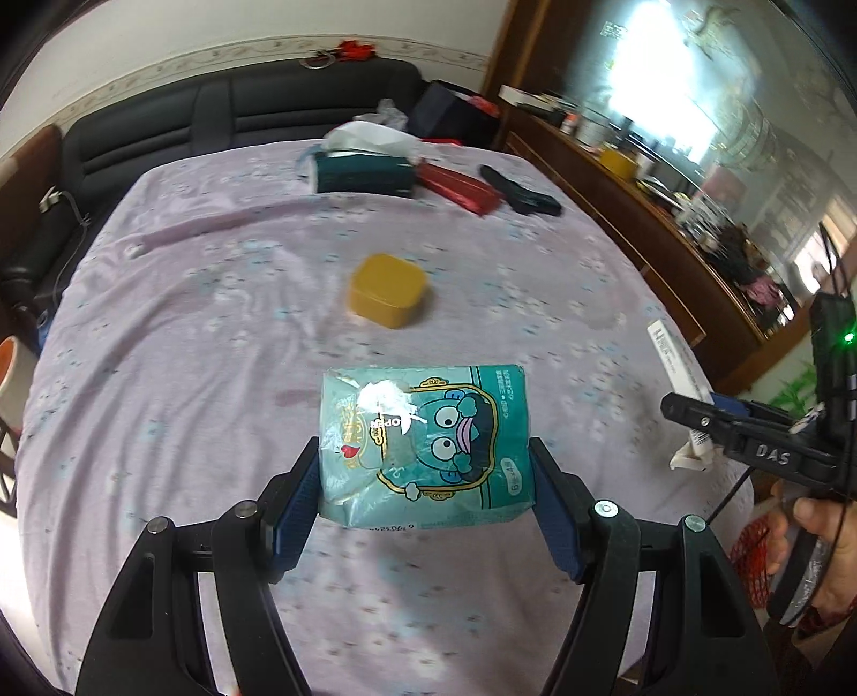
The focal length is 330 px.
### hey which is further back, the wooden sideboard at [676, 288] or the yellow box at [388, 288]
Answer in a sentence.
Of the wooden sideboard at [676, 288] and the yellow box at [388, 288], the more distant from the viewpoint is the wooden sideboard.

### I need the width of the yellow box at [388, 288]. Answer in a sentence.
The physical width of the yellow box at [388, 288] comes out to 6.8 cm.

